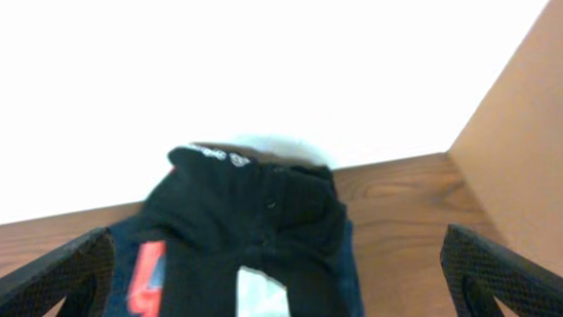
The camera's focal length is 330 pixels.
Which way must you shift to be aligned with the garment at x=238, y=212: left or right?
left

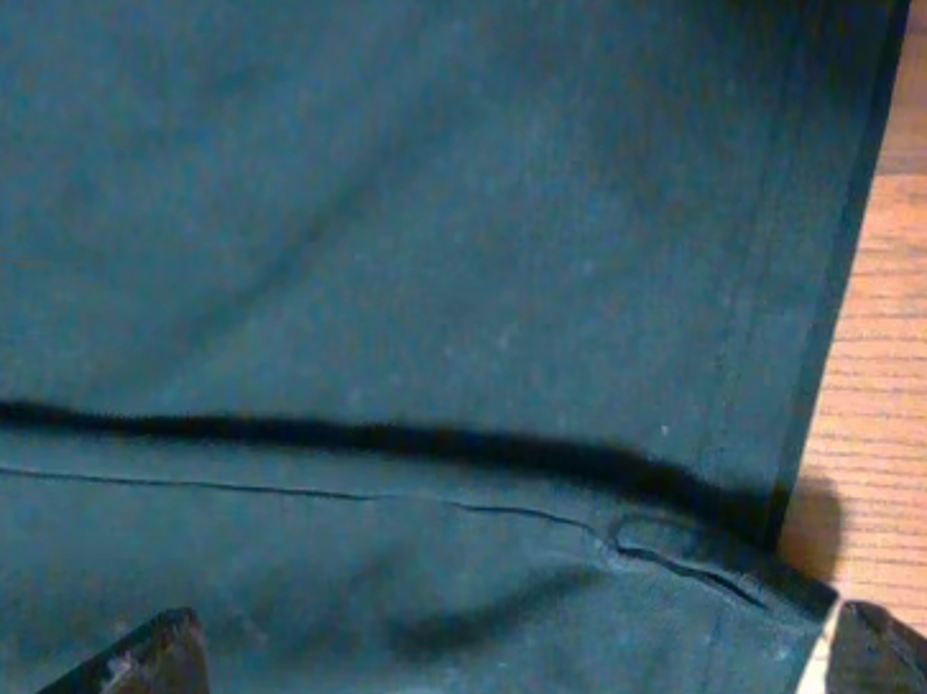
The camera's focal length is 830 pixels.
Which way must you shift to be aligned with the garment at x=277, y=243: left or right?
left

